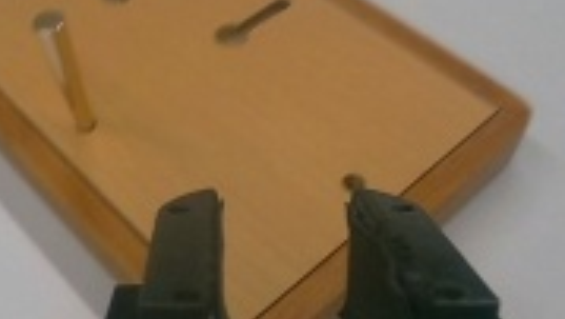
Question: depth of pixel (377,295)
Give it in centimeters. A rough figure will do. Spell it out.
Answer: Nine centimetres

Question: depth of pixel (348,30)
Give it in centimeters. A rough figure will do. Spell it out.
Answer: Twenty-two centimetres

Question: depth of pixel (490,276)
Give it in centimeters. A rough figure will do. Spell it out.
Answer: Nineteen centimetres

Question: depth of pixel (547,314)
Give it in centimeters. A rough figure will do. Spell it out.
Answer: Nineteen centimetres

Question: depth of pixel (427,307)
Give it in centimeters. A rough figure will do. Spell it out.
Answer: Seven centimetres

